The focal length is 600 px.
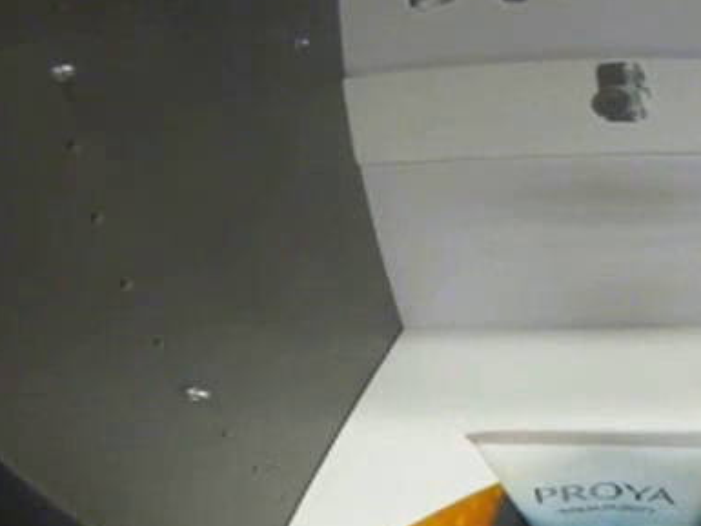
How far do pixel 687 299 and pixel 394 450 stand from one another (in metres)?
0.24

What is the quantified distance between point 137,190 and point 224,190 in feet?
0.20

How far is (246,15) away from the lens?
299 mm

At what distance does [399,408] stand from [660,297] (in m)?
0.20

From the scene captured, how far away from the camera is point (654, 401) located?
31.8 centimetres

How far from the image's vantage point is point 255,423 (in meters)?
0.31

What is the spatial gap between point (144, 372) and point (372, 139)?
0.24 meters

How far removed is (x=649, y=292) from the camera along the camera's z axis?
382mm

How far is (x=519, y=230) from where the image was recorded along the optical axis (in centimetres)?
40.0

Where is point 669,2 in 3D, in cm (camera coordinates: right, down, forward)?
(17.3, -18.7, 29.2)

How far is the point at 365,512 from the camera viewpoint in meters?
0.30

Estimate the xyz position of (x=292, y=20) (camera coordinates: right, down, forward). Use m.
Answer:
(-0.049, -0.162, 0.337)

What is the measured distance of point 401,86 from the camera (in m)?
0.39

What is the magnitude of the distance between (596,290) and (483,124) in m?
0.16

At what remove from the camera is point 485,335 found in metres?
0.44

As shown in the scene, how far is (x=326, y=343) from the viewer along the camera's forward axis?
0.38 m

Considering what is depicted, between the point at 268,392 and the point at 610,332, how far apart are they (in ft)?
0.82

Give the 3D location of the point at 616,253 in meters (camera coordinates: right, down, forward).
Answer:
(0.181, -0.008, 0.379)
